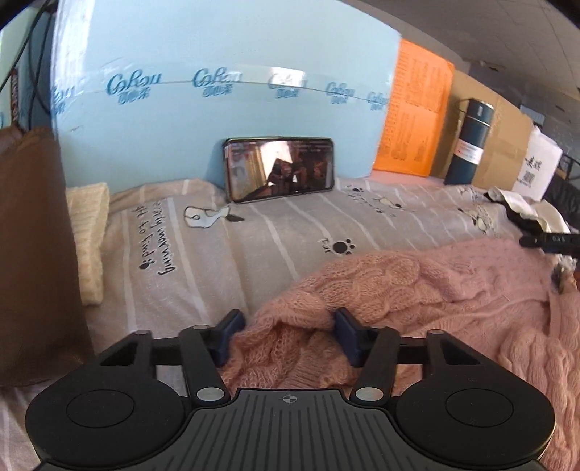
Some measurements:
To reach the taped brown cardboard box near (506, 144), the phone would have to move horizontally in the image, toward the right.
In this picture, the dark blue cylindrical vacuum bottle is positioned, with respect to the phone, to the right.
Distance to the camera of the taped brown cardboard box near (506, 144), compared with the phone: farther.
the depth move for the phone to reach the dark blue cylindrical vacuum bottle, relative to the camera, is farther
